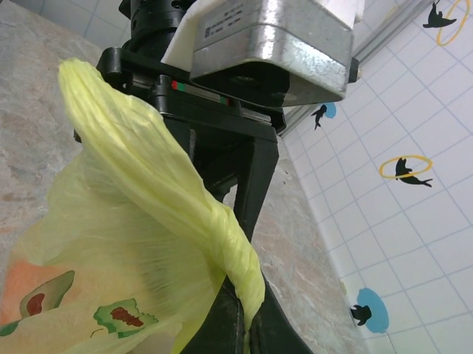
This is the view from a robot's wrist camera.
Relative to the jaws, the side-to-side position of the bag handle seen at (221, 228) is 0.007 metres left.
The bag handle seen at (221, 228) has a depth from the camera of 0.084 metres.
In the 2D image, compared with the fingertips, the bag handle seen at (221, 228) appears higher.
